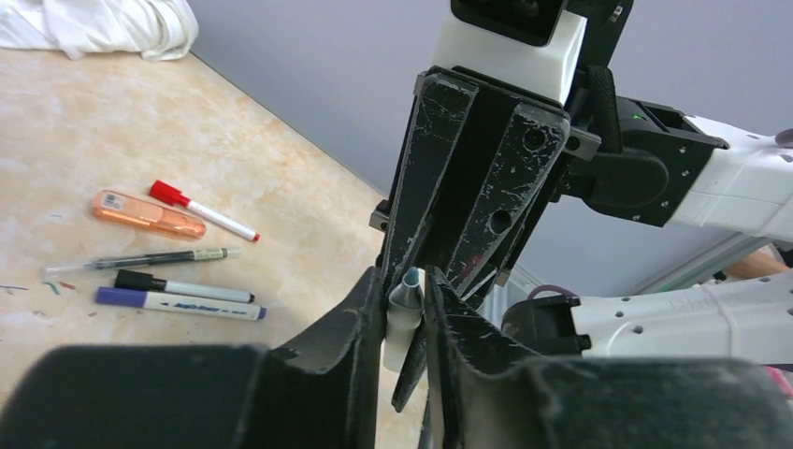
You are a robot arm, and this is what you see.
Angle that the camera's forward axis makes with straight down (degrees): 57 degrees
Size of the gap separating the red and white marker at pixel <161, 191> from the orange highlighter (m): 0.016 meters
